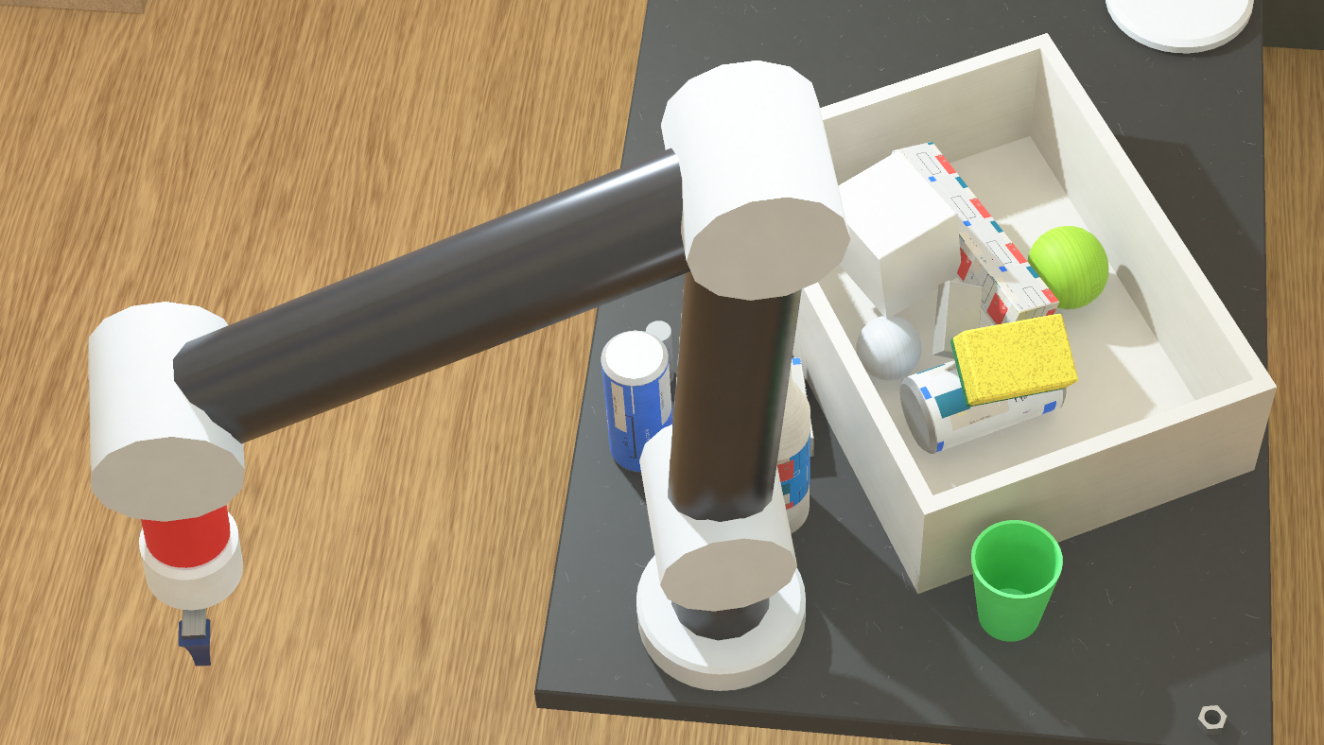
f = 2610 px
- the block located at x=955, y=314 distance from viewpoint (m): 2.10
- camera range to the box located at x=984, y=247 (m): 2.15
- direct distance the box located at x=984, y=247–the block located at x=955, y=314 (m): 0.08
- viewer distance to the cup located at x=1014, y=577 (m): 2.06
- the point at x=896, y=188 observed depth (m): 2.13
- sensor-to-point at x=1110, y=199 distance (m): 2.20
